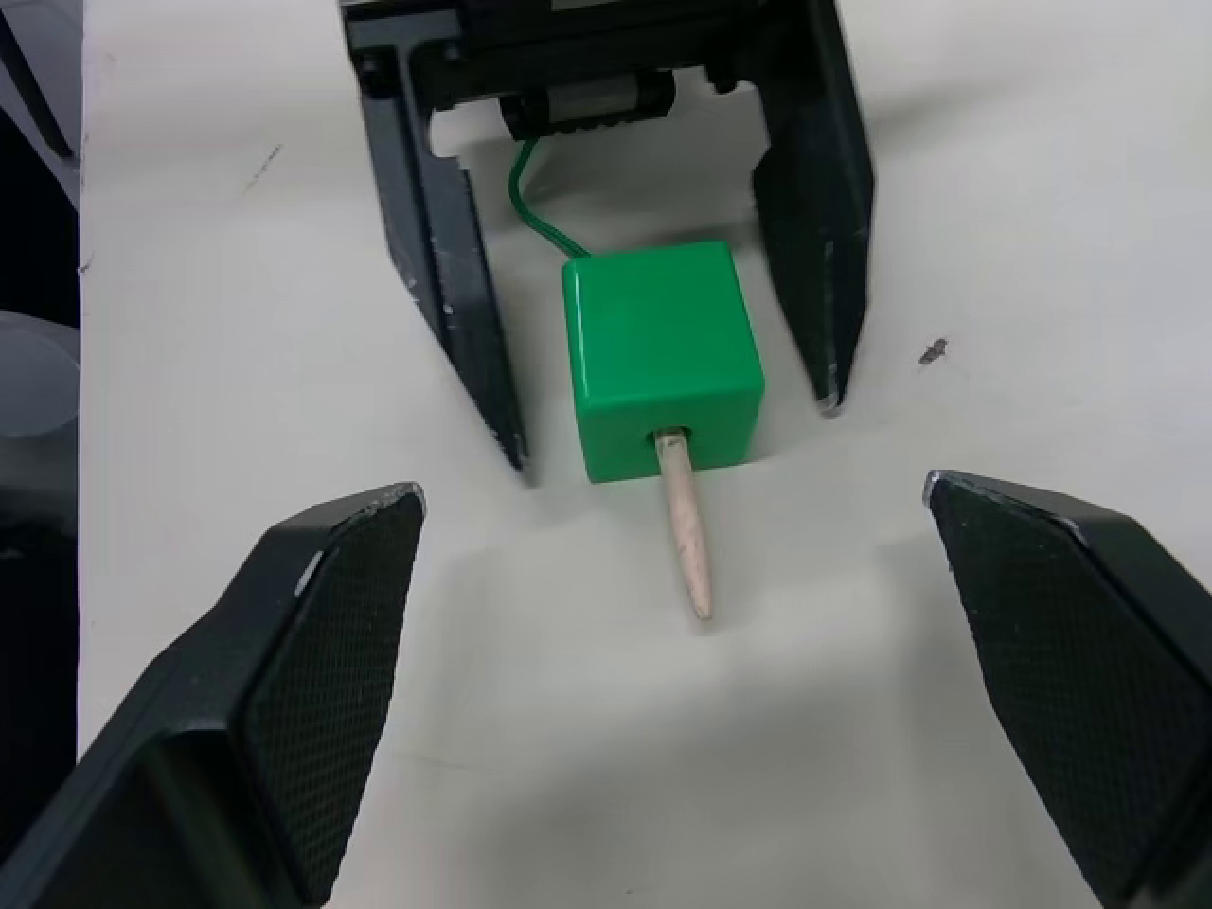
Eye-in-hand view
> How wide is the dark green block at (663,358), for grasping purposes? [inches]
Approx. 1.1 in.
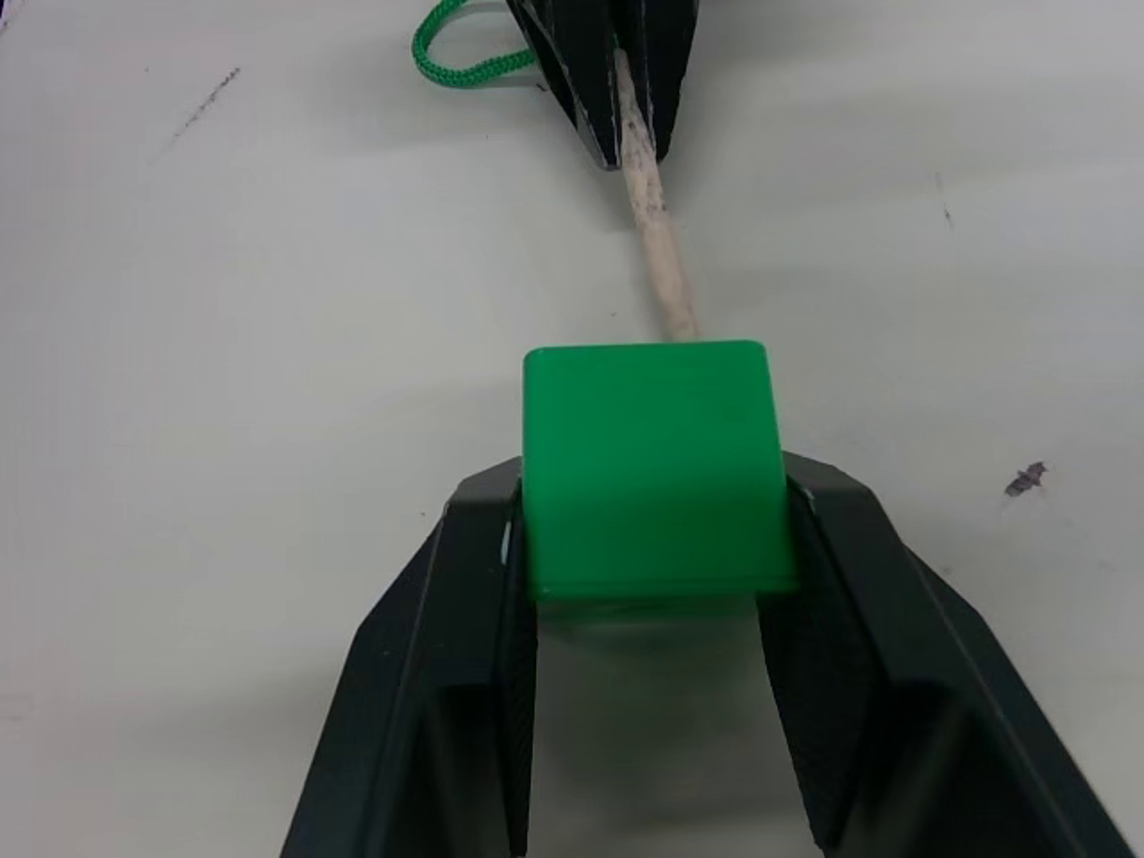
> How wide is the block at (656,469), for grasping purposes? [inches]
Approx. 1.1 in.
